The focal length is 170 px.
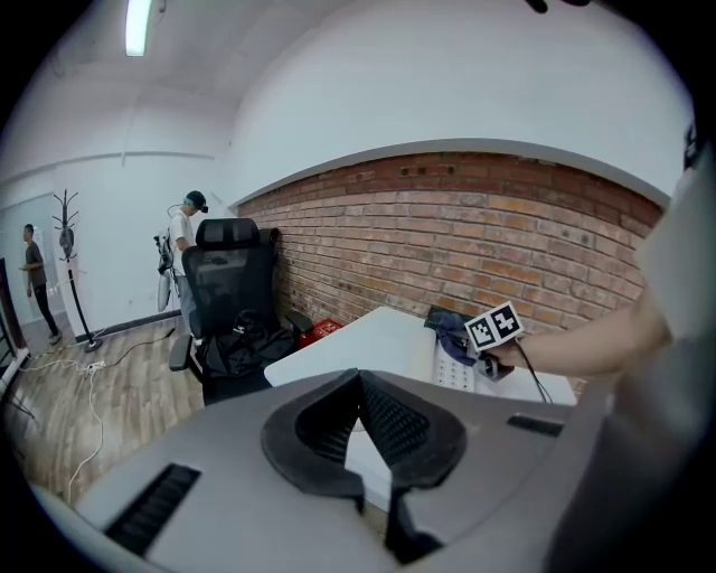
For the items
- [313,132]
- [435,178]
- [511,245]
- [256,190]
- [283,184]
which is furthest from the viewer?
[256,190]

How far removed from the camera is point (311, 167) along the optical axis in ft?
2.584

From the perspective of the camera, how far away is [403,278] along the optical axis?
29.40 inches

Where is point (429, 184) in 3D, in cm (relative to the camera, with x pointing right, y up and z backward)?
(29.2, 41.7, -59.9)

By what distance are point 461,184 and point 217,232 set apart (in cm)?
121.3

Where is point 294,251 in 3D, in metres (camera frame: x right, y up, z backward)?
(-0.477, 0.266, -1.230)

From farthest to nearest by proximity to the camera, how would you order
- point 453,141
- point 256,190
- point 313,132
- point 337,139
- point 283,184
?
1. point 256,190
2. point 283,184
3. point 313,132
4. point 337,139
5. point 453,141

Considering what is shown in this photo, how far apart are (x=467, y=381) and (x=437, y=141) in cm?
71.5

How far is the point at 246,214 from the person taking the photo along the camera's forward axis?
5.833 ft

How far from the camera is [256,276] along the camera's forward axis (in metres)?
0.927

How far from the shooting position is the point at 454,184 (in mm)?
541

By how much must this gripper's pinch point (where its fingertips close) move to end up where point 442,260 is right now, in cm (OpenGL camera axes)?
(33.2, 15.7, -52.1)

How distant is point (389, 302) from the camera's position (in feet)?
2.664

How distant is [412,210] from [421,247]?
16.4 cm

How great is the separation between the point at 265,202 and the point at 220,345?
4.407ft

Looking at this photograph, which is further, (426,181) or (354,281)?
(354,281)

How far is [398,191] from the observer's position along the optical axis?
2.238 ft

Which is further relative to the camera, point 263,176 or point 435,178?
point 263,176

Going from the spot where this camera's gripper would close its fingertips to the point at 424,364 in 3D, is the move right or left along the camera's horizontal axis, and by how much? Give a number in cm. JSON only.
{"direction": "right", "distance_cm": 14.0}

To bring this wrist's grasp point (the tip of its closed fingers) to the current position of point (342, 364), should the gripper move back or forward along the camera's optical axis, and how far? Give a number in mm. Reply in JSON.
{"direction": "forward", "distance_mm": 314}

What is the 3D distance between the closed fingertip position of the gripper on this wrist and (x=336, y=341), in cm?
43.3

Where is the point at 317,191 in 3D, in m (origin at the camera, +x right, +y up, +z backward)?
(-0.257, 0.603, -0.983)

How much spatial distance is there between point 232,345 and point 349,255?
0.804 metres

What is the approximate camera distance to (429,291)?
0.685 m

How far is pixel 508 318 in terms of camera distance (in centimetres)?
25.0

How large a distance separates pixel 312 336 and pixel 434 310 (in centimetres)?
67.8

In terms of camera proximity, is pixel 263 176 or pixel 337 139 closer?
pixel 337 139
